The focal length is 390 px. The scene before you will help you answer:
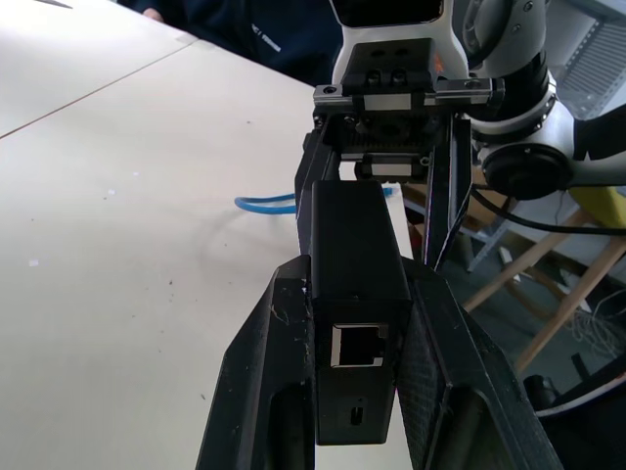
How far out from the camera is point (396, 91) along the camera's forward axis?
147mm

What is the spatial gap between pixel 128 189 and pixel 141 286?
104 mm

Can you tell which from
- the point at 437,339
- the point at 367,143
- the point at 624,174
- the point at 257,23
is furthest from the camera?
the point at 257,23

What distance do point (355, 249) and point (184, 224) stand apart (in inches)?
9.88

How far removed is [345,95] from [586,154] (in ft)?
0.773

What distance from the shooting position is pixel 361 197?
0.103 meters

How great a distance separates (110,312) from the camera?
22.7 cm

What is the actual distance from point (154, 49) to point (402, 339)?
0.624 metres

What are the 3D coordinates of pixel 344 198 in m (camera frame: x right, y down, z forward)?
(0.008, -0.010, 0.102)

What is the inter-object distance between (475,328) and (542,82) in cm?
26.0

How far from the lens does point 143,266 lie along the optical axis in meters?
0.262

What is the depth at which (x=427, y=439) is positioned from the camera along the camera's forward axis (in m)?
0.063

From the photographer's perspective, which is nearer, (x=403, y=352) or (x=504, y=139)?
(x=403, y=352)

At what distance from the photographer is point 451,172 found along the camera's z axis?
0.454ft

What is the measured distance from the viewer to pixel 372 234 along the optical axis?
0.088 metres

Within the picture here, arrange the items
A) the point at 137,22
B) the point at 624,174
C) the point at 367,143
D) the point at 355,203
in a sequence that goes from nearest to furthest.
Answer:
the point at 355,203, the point at 367,143, the point at 624,174, the point at 137,22

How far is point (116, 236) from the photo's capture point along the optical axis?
27.2 cm

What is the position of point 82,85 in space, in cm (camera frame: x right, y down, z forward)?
(-24.9, -16.3, 41.2)

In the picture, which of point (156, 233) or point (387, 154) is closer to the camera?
point (387, 154)

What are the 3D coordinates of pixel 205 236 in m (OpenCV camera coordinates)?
(-0.085, 0.000, 0.306)

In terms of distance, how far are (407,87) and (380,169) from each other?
1.66 inches

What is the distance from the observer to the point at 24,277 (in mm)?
225

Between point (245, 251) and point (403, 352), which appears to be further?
point (245, 251)
